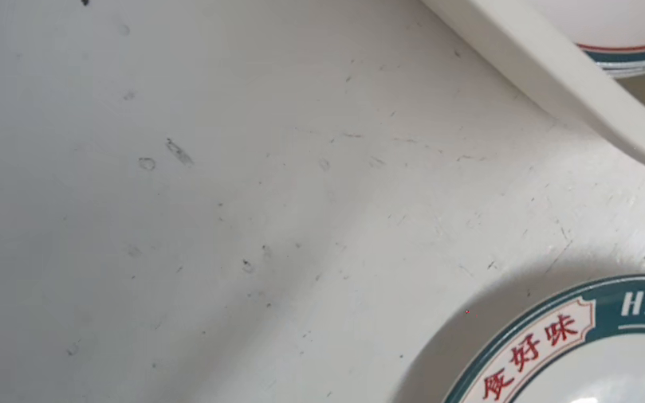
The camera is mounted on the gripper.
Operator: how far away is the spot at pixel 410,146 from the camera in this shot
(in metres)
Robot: 0.205
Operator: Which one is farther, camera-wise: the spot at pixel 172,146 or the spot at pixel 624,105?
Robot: spot at pixel 172,146
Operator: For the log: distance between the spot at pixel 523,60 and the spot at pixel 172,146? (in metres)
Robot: 0.134
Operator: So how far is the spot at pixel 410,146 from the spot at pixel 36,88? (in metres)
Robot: 0.128
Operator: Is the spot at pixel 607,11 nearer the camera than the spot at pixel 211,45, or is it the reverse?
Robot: spot at pixel 607,11
